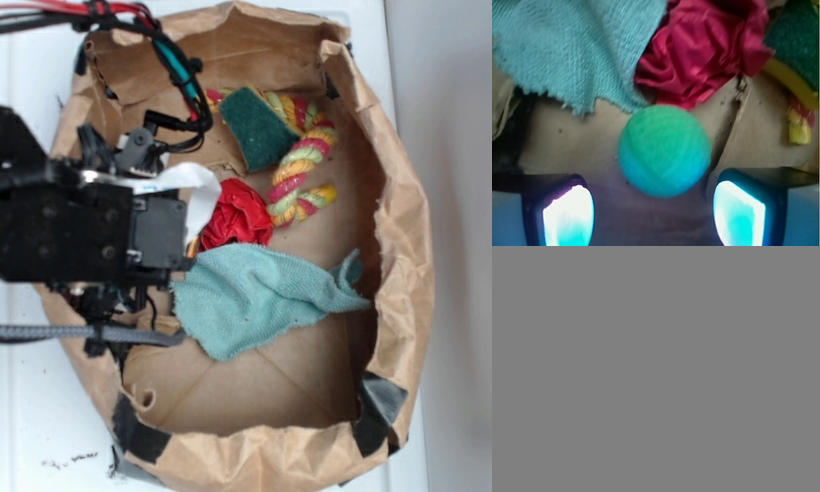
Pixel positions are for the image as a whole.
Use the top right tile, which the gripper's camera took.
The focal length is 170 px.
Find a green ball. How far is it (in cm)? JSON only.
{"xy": [664, 151], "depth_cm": 6.1}
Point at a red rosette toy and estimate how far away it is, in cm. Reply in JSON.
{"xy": [707, 46], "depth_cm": 5.5}
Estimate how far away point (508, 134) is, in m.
0.082
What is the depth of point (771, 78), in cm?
9.9
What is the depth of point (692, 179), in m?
0.065
